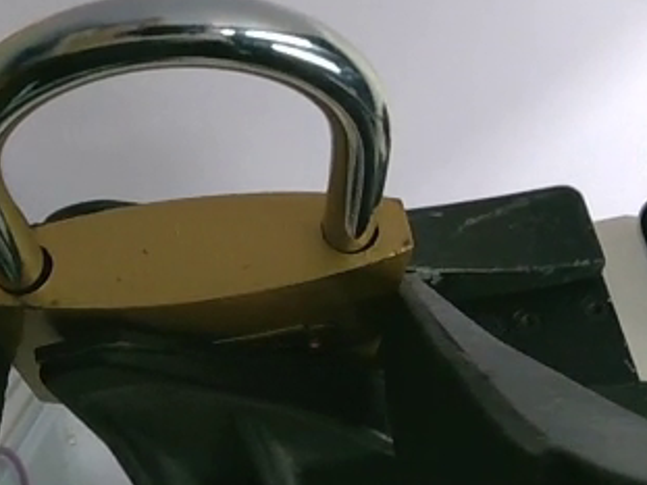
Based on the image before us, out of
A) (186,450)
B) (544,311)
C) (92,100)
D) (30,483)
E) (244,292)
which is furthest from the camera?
(30,483)

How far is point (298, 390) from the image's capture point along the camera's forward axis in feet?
0.45

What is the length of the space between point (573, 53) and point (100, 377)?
23.63 inches

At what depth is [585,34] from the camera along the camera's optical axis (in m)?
0.64

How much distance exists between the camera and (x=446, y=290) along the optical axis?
17.7 centimetres

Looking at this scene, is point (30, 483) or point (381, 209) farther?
point (30, 483)

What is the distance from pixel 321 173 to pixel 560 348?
0.53 m

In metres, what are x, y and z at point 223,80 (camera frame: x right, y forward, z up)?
(-0.084, 0.675, 0.137)

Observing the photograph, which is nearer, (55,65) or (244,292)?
(55,65)

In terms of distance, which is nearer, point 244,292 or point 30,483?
point 244,292

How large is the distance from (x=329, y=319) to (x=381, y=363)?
17 mm

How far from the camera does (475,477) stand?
89mm

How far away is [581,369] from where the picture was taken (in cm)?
18.4

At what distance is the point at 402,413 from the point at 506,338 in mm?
68

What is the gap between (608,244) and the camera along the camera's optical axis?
214 millimetres

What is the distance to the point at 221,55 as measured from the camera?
0.282 feet

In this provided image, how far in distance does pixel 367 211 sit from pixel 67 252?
0.04m

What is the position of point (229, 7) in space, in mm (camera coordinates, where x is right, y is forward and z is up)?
(-10, 86, 25)

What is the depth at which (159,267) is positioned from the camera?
0.398 ft

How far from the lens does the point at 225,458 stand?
153 mm

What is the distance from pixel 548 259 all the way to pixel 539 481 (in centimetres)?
11.7

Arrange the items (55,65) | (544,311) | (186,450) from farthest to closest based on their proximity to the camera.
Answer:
(544,311) → (186,450) → (55,65)

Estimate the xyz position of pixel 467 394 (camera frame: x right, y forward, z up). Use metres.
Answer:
(0.015, 0.092, -0.016)
